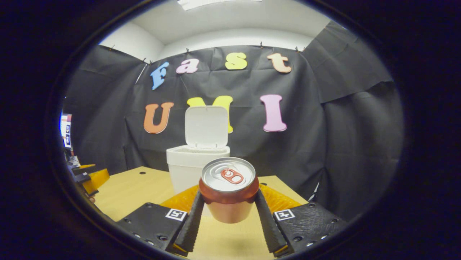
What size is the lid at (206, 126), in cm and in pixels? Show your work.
Actual size: about 19.0 cm
Endpoints: (184, 126), (227, 126)
Apparent size = 227 - 184 = 43 px
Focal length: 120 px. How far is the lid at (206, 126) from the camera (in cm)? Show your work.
Distance from the camera = focal length * actual size / apparent size = 120 * 19.0 / 43 = 53.0 cm
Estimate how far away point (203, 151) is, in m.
0.467
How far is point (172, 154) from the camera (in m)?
0.299
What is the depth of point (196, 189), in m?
0.116
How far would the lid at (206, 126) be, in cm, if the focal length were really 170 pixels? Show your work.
Distance from the camera = focal length * actual size / apparent size = 170 * 19.0 / 43 = 75.1 cm
